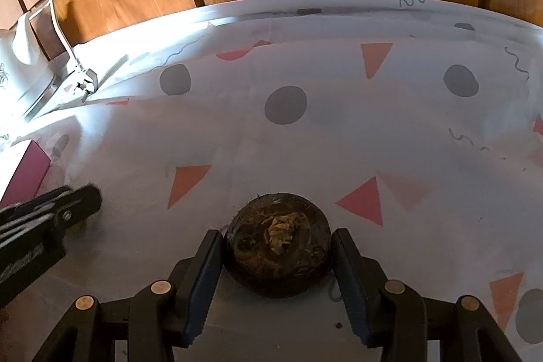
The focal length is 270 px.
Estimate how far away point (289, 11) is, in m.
0.284
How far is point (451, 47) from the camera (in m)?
0.168
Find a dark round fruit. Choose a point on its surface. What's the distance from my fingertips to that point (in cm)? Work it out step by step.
Where the fingertips would meet: at (278, 237), depth ≈ 12.9 cm
Dark round fruit: at (278, 252), depth ≈ 10.1 cm
Ahead = object depth - fingertip depth = 10.1 - 12.9 = -2.8 cm
Right of the fingertips ≈ 0.0 cm
Down from the fingertips ≈ -0.2 cm
Total distance = √(ahead² + right² + down²) = √((-2.8)² + 0.0² + (-0.2)²) = 2.8 cm
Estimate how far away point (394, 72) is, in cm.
17.6
